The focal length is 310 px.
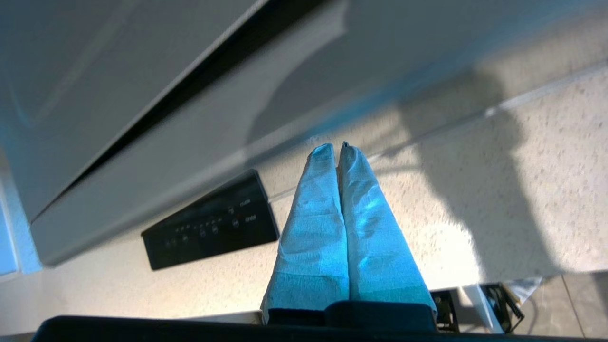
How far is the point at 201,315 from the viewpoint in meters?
0.54

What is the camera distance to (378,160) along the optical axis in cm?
36.0

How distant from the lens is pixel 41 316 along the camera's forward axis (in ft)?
2.76

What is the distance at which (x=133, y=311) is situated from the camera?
0.65 m

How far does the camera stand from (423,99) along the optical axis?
1.097 ft

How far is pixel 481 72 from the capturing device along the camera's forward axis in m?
0.30

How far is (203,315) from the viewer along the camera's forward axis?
54.0cm

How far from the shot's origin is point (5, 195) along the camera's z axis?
78.1cm
